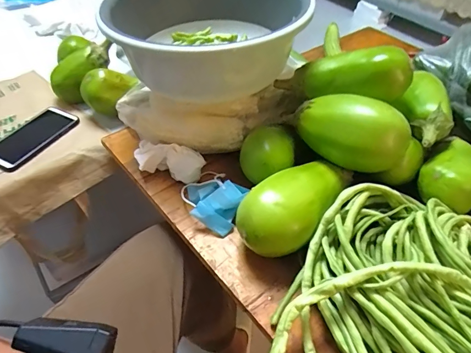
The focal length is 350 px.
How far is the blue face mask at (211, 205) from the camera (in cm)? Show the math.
Endpoints: (182, 187), (234, 218)
Real span ~ 8.4 cm
Span in the image = sqrt((234 - 182)**2 + (218 - 187)**2) = 61 px
Depth = focal length * real span / span in the image = 350 * 8.4 / 61 = 48.2 cm
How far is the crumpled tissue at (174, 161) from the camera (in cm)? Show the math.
Endpoints: (134, 151), (201, 171)
Real span ~ 10.6 cm
Span in the image = sqrt((201 - 134)**2 + (171 - 151)**2) = 70 px
Depth = focal length * real span / span in the image = 350 * 10.6 / 70 = 53.0 cm
